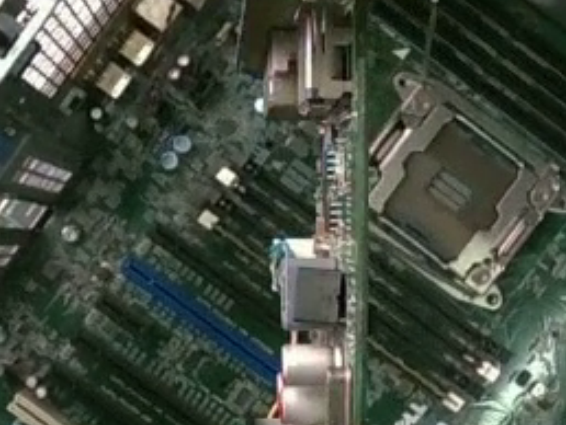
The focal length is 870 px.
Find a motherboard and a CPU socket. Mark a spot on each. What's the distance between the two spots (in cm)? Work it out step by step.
Motherboard: pixel (556, 272), depth ~ 40.3 cm
CPU socket: pixel (461, 191), depth ~ 39.9 cm
Difference across the image ~ 5.9 cm
Depth difference = 40.3 - 39.9 = 0.4 cm
Distance = sqrt(difference across the image**2 + depth difference**2) = sqrt(5.9**2 + 0.4**2) = 5.9 cm
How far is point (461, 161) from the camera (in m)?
0.399
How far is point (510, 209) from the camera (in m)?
0.399
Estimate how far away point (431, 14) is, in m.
0.388
